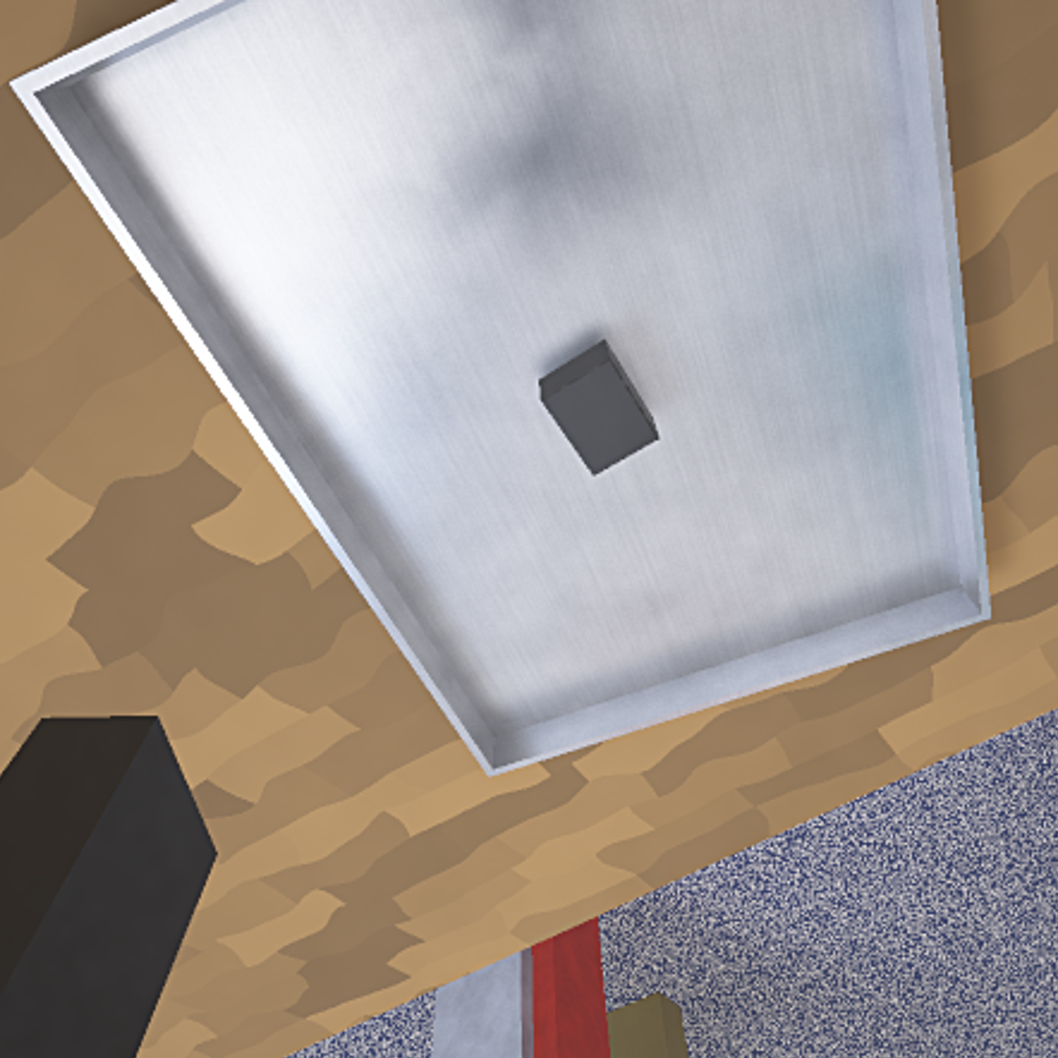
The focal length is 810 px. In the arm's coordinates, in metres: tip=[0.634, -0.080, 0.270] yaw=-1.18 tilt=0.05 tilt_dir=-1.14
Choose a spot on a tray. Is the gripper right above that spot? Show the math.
Tray: at (525, 238)
Spot straight below the gripper: (570, 286)
Gap right in the picture ≈ -0.013 m
Gap up in the picture ≈ 0.014 m
Picture right, in the arm's axes = (cos(yaw), sin(yaw)) = (cos(-1.18), sin(-1.18)) = (0.381, -0.925)
Picture up, in the arm's axes = (-sin(yaw), cos(yaw)) = (0.925, 0.381)
Move = gap right * picture right + gap up * picture up = -0.013 * (0.381, -0.925) + 0.014 * (0.925, 0.381) = (0.008, 0.017) m
Target = tip + move = (0.634, -0.080) + (0.008, 0.017) = (0.642, -0.063) m
Length of the move = sqrt(0.008^2 + 0.017^2) = 0.019 m
Lined up (within 0.02 m)? 0.019 < 0.02, so yes
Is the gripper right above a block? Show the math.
Block: at (597, 408)
Spot straight below the gripper: (570, 286)
Gap right in the picture ≈ 0.007 m
Gap up in the picture ≈ -0.031 m
Picture right, in the arm's axes = (cos(yaw), sin(yaw)) = (cos(-1.18), sin(-1.18)) = (0.381, -0.925)
Picture up, in the arm's axes = (-sin(yaw), cos(yaw)) = (0.925, 0.381)
Move = gap right * picture right + gap up * picture up = 0.007 * (0.381, -0.925) + (-0.031) * (0.925, 0.381) = (-0.026, -0.018) m
Target = tip + move = (0.634, -0.080) + (-0.026, -0.018) = (0.608, -0.098) m
Length of the move = sqrt((-0.026)^2 + (-0.018)^2) = 0.032 m
Lined up (within 0.02 m)? 0.032 >= 0.02, so no
